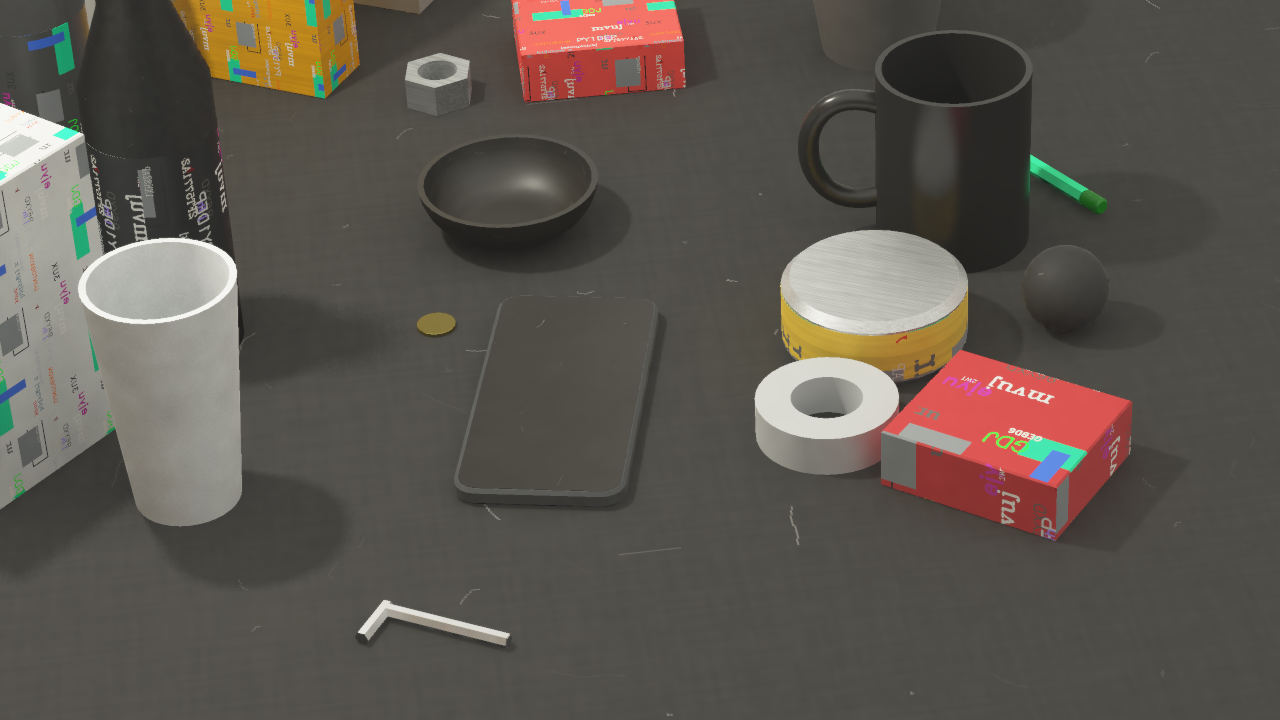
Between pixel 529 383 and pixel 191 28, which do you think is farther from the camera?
pixel 191 28

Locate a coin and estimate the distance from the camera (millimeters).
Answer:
(436, 325), 1606 millimeters

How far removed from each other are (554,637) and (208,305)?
19.8 cm

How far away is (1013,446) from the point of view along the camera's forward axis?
146.0cm

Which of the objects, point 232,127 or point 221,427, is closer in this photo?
point 221,427

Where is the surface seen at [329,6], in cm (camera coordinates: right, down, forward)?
(-16.0, -18.2, 177.6)

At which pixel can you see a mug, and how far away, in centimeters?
(942, 144), 158.8 centimeters

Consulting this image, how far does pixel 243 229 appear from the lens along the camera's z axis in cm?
168.9

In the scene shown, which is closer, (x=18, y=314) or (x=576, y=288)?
(x=18, y=314)

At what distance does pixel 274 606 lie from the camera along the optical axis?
4.718 ft

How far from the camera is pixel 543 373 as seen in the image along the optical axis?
1.56 meters

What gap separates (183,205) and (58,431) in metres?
0.12

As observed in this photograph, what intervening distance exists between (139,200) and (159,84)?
5.7cm

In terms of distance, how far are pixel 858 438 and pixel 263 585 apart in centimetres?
26.3

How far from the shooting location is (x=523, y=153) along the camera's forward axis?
5.577ft

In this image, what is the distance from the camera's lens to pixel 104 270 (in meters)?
1.46

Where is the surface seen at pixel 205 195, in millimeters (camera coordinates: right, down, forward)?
(-195, -74, 1546)

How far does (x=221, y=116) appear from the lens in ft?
5.85

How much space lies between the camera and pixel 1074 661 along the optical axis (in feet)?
4.54
